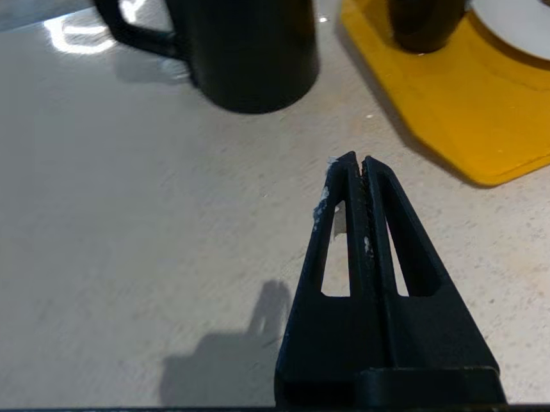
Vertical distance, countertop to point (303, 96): 0.0 in
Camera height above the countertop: 15.2 in
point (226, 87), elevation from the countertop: 2.0 in
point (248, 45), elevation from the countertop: 4.2 in
